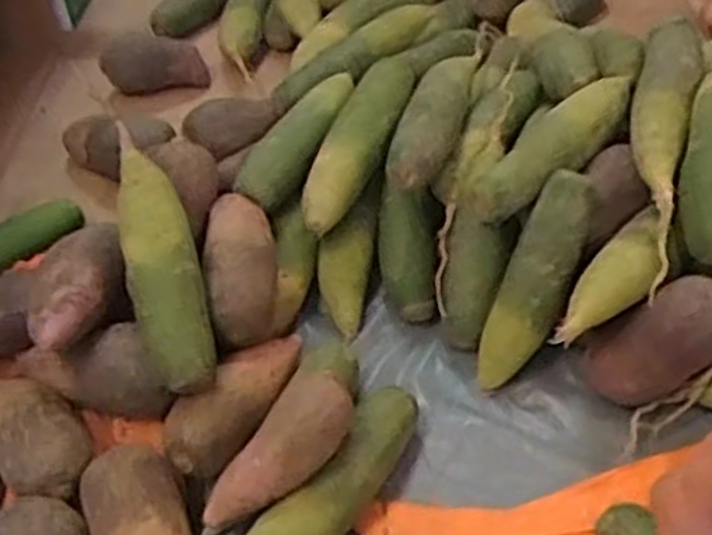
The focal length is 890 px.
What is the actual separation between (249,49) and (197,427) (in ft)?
1.96

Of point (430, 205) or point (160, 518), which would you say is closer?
point (160, 518)

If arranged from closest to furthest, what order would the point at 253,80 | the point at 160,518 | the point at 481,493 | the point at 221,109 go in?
the point at 160,518, the point at 481,493, the point at 221,109, the point at 253,80

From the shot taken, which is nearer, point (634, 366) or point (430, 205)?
point (634, 366)

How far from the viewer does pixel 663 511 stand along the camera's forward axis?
55.7 centimetres

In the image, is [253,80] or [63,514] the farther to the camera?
[253,80]

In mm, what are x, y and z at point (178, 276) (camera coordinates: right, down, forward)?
(-147, 8, 739)

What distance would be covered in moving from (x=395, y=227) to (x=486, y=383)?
0.576ft

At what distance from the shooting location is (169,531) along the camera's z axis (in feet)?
2.18

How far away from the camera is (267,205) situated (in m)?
0.90

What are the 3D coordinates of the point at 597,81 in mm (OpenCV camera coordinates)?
(230, -176, 857)

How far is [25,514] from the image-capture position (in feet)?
2.16

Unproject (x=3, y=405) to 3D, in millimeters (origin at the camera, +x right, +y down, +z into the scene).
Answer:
(-297, 116, 747)

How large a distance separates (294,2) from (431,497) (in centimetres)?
65.5

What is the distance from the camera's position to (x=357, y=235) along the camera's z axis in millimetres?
865

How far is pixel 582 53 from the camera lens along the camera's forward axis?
35.85 inches

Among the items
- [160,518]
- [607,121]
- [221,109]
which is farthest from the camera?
[221,109]

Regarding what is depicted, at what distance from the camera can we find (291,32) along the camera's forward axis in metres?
1.13

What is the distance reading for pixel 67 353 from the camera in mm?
771

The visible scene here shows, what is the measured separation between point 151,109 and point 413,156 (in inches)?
18.50

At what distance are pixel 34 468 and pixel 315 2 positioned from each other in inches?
25.42

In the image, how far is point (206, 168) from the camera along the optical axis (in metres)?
0.87

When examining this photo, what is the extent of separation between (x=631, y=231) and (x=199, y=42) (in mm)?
700
